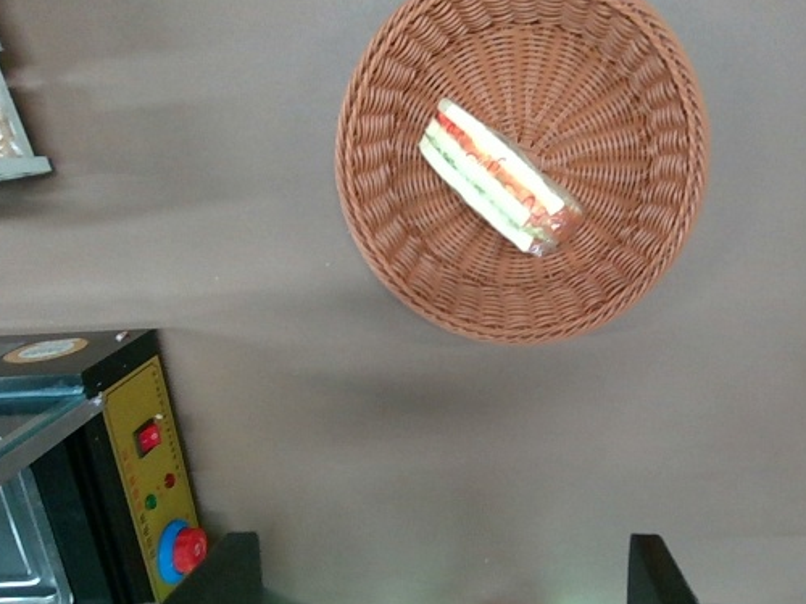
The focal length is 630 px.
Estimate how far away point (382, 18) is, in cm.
50.9
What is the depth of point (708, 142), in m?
0.491
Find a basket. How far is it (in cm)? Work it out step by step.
Pixel: (540, 44)
Edges: (387, 285), (656, 17)
Span in pixels = √((656 - 387)² + (285 - 17)²) = 380 px
Actual span ≈ 29.3 cm
Distance from the camera = focal length · actual span / span in pixels = 630 · 29.3 / 380 = 48.6 cm
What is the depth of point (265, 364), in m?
0.604
